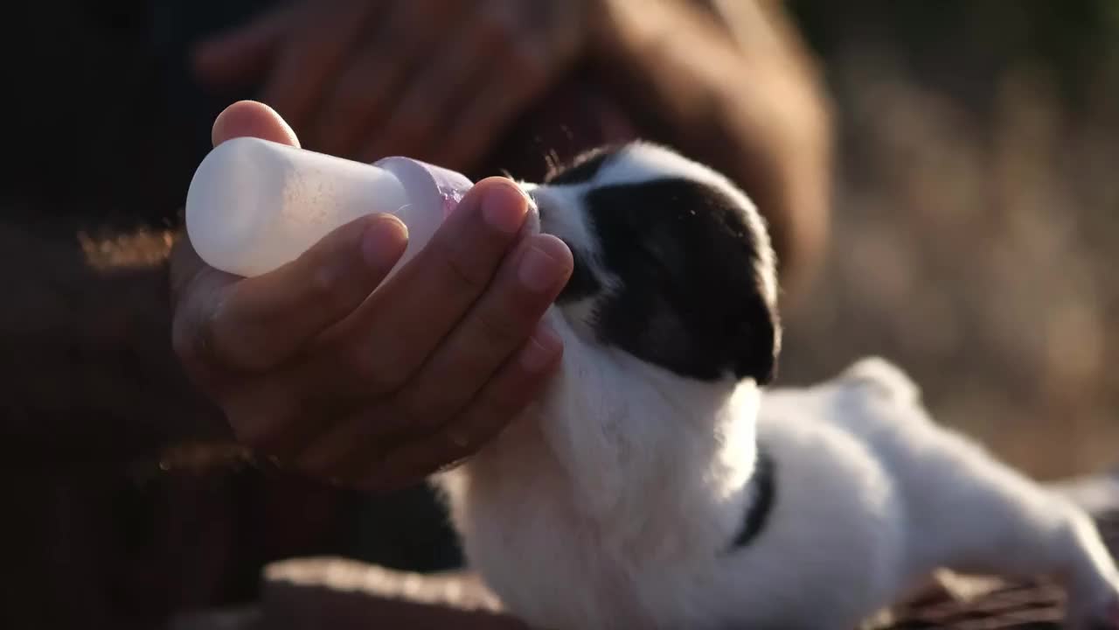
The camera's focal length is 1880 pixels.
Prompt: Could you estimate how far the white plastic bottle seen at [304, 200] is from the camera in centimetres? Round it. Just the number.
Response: 50

